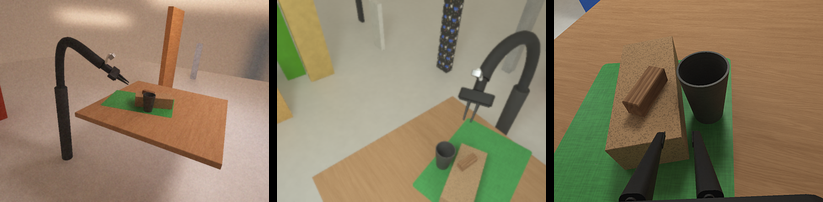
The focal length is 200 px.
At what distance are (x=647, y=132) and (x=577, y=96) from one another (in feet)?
0.860

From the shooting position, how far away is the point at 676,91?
0.319m

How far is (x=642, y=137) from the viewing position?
0.275 meters

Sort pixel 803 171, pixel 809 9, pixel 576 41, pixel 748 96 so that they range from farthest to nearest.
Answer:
pixel 576 41, pixel 809 9, pixel 748 96, pixel 803 171

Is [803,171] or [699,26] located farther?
[699,26]

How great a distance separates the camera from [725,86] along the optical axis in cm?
28.9

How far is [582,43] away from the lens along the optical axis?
0.594m

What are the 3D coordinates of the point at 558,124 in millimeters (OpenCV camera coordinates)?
(-260, 47, 409)

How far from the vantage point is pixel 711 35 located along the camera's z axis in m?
0.522

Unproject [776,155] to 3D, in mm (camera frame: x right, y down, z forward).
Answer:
(131, 81, 302)

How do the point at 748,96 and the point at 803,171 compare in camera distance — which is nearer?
the point at 803,171

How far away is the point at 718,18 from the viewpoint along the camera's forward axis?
0.568 m

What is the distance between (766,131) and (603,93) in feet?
1.112

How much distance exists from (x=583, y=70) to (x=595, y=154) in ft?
0.839

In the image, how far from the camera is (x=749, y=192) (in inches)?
10.85

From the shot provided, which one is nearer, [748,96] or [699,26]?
[748,96]

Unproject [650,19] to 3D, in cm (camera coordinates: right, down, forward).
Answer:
(-11.7, -24.9, 62.5)

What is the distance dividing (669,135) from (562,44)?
0.530m

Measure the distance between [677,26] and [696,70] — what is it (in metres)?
0.295

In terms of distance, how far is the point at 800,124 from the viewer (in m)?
0.327

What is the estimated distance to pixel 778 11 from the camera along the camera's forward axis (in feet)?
1.783

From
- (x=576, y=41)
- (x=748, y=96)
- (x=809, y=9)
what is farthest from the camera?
(x=576, y=41)

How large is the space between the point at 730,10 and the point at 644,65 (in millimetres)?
354
